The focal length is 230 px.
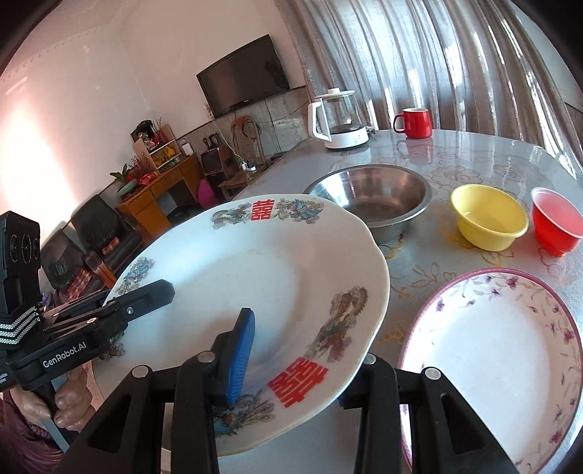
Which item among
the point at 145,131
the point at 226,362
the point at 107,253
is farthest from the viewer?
the point at 145,131

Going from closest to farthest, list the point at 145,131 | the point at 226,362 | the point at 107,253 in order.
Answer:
the point at 226,362, the point at 107,253, the point at 145,131

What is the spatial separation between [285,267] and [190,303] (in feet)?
0.273

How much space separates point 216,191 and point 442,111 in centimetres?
247.6

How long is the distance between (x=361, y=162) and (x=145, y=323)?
1.680 feet

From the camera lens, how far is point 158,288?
0.137 m

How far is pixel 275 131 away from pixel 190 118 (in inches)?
47.48

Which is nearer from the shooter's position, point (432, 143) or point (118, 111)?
point (432, 143)

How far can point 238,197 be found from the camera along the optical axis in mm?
543

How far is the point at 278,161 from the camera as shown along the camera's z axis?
67.9cm

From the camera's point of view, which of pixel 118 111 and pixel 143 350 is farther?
pixel 118 111

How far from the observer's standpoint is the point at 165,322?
14.9 centimetres

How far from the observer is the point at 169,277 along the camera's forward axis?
0.173 meters

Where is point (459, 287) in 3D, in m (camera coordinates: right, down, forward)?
(0.148, 0.040, 0.153)

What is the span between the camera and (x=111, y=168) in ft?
6.871

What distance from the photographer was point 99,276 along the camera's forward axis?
1624 millimetres

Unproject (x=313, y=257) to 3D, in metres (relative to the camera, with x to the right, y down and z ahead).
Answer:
(0.014, 0.013, 0.141)

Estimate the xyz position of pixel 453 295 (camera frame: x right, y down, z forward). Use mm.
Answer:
(143, 48, 156)

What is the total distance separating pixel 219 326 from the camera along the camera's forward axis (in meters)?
0.137

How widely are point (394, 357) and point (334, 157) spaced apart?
519mm

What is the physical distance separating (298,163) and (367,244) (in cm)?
54.6

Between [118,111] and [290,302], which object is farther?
[118,111]

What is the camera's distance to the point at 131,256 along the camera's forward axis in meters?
2.066
